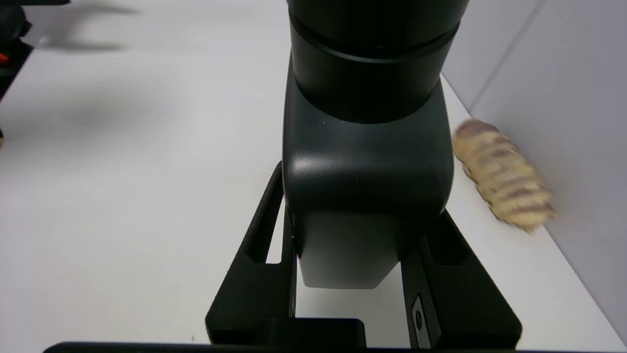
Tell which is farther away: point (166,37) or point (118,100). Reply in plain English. Point (166,37) is the more distant one.
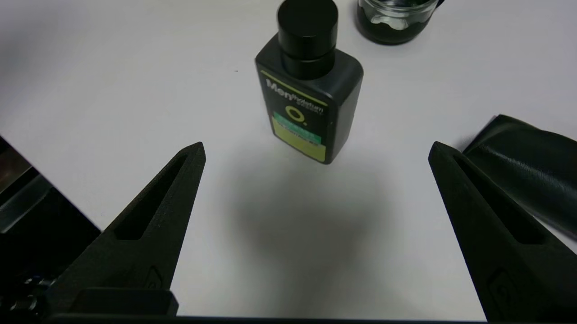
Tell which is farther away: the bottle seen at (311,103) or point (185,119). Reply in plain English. Point (185,119) is the more distant one.
